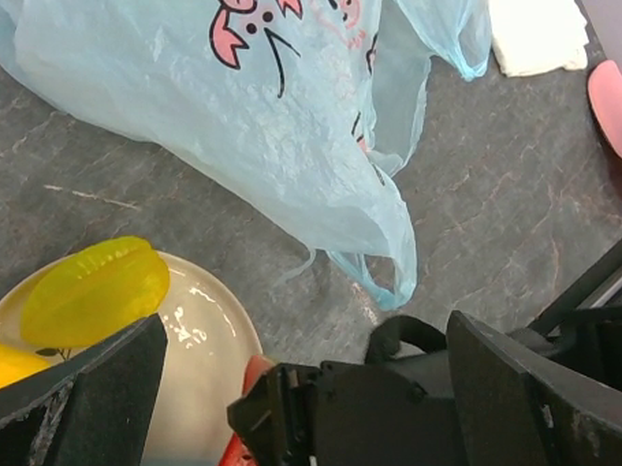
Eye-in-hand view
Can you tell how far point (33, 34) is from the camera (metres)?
~0.289 metres
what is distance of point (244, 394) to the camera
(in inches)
~13.9 inches
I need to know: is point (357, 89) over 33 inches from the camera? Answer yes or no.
no
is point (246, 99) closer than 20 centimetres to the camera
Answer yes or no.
no
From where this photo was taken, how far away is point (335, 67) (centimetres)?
~32.4 centimetres
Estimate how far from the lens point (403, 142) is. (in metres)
~0.487 metres
